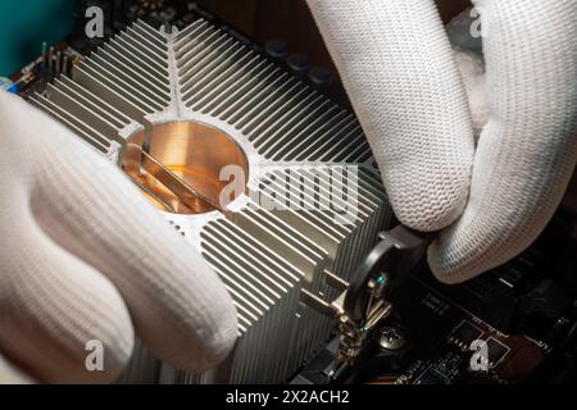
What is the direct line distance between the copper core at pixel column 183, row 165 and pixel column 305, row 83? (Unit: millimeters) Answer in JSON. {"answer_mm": 37}
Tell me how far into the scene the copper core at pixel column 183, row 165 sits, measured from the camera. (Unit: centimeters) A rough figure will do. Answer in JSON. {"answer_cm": 41}
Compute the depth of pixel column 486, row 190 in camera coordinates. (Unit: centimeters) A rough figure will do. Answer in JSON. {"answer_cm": 36}
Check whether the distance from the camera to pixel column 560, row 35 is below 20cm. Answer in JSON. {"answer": false}
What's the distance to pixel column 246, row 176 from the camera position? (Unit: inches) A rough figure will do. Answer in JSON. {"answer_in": 16}
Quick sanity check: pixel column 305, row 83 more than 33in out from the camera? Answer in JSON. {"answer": false}
